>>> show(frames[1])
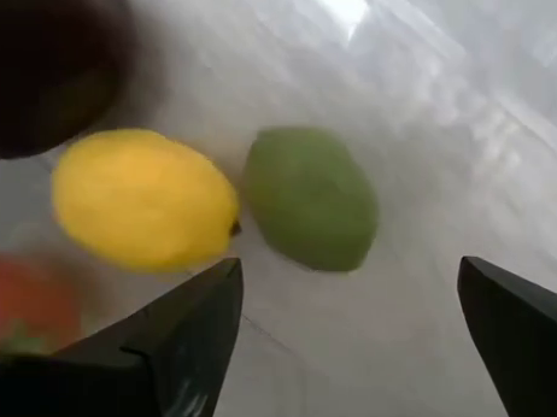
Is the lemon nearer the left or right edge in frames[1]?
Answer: left
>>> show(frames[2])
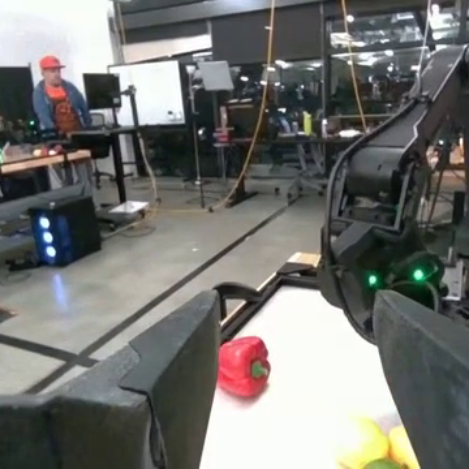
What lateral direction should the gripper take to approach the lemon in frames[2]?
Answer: right
